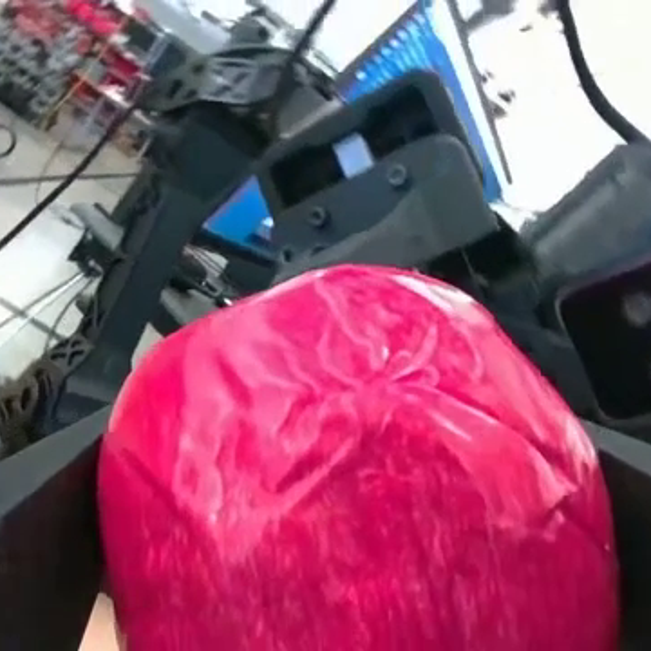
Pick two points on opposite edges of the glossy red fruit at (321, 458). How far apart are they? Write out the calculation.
True span ~ 6.7 cm
Edges: (102, 458), (595, 458)
Span in the image = 595 - 102 = 493 px
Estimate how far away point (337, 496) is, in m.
0.069
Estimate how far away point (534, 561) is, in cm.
6.8
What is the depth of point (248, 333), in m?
0.082
